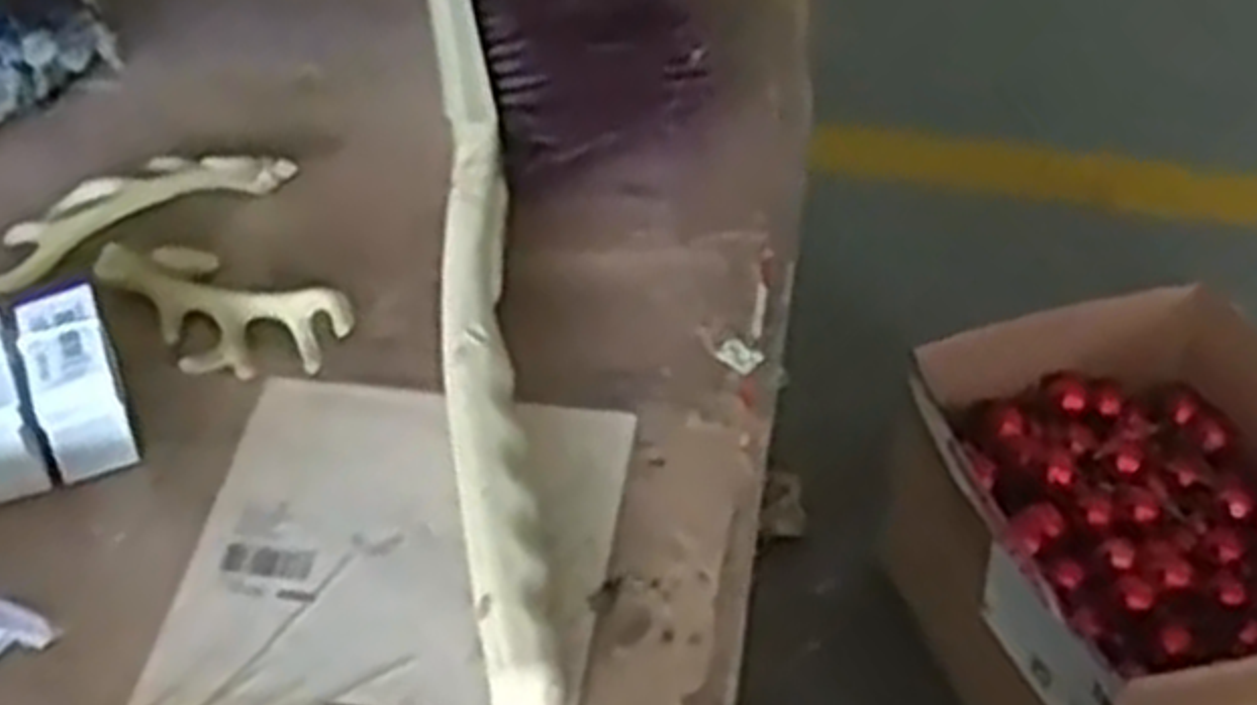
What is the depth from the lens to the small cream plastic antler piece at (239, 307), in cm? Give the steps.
Opposite edges: (95, 261), (347, 335)
Real size parallel to the image plane ≈ 8.1 cm
Apparent size = √((347 − 95)² + (335 − 261)²) = 263 px
Focal length ≈ 1620 px
Distance from the camera = focal length × real size ÷ apparent size = 1620 × 8.1 ÷ 263 = 49.9 cm
